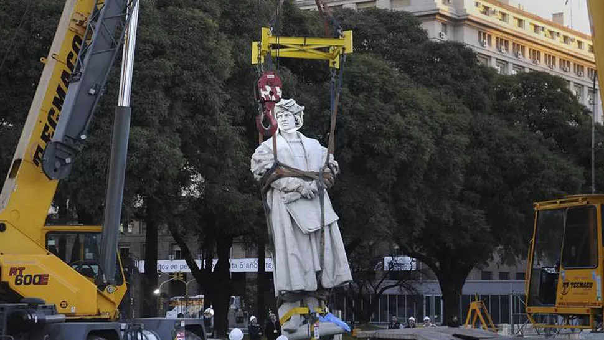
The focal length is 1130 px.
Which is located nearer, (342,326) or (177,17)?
(342,326)

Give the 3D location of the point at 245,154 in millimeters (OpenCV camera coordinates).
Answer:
(-1949, -543, 38656)

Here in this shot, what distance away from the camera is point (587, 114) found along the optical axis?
63062 millimetres

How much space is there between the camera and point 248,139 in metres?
40.6

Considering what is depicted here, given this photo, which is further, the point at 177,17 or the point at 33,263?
the point at 177,17

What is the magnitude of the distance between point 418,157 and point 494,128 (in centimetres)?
1115

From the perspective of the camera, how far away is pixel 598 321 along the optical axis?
57.1 feet

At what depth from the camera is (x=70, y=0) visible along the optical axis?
2117 centimetres

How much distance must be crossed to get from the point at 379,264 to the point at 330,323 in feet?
211

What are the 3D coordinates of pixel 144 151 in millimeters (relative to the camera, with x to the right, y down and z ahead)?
(-4528, -545, 32406)

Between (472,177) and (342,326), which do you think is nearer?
(342,326)

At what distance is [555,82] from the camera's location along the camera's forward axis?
2389 inches

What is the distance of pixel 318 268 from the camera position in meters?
14.1

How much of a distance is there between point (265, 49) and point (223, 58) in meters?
20.5

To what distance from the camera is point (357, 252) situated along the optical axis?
7269 cm

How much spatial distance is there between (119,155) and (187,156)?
1605 centimetres

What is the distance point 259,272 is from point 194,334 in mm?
30043

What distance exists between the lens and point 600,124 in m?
62.1

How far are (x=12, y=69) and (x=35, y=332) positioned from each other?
17.5 meters

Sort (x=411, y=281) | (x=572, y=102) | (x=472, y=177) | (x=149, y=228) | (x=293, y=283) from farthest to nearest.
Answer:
(x=411, y=281)
(x=572, y=102)
(x=472, y=177)
(x=149, y=228)
(x=293, y=283)

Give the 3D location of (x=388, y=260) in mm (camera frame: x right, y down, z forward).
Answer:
(6011, 6315, 78750)

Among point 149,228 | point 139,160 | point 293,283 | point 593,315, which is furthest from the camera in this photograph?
point 149,228

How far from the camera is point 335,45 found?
52.0 feet
